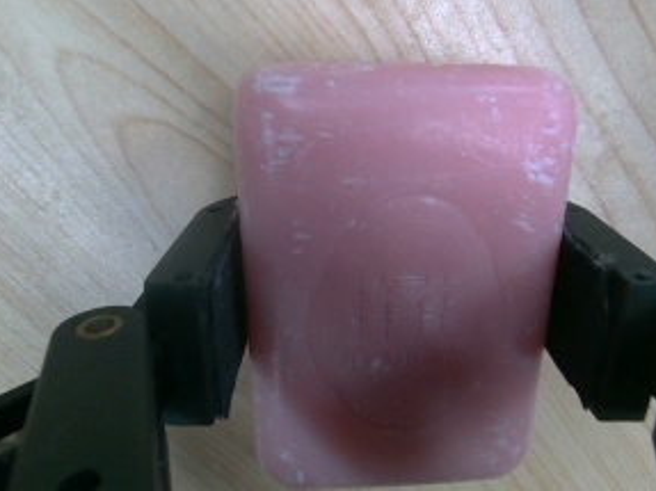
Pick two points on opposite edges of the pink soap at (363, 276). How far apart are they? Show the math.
Real size ≈ 4.5 cm
Edges: (245, 276), (552, 276)
Size in pixels = 552 − 245 = 307 px
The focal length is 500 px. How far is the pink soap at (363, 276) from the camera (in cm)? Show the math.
Distance from the camera = focal length × real size ÷ size in pixels = 500 × 4.5 ÷ 307 = 7.3 cm
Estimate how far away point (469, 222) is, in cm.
6.7
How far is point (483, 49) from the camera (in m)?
0.094
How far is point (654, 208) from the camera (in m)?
0.109
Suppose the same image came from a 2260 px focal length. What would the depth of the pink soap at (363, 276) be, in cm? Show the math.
Distance from the camera = focal length × real size ÷ size in pixels = 2260 × 4.5 ÷ 307 = 33.1 cm
